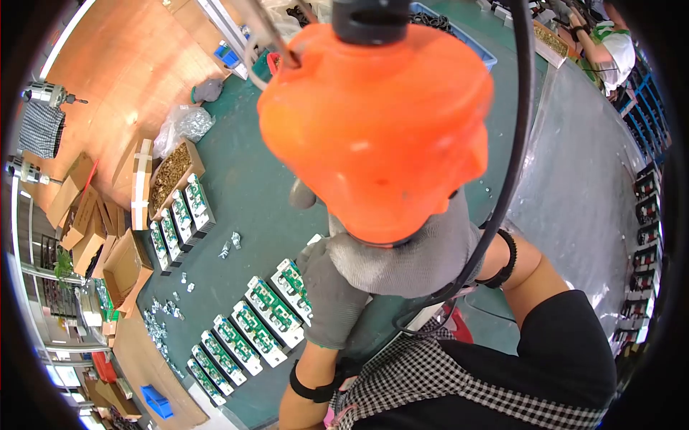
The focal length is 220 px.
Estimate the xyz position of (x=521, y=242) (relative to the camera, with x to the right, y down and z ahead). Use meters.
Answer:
(0.196, 0.039, 0.178)

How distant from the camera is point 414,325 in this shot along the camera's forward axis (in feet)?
1.133

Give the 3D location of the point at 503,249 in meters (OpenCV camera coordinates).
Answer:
(0.153, 0.040, 0.164)

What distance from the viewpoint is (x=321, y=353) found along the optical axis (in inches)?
8.67

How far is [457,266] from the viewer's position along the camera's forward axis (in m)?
0.108

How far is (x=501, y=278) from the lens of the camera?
17.4 centimetres

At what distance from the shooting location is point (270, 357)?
0.305 metres

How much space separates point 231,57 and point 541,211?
0.808 metres

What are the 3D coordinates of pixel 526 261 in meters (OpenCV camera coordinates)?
(0.208, 0.062, 0.177)

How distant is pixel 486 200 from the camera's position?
1.051 ft

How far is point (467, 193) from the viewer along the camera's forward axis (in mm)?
319

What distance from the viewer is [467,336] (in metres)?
0.621

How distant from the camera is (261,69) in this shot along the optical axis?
1.596 ft
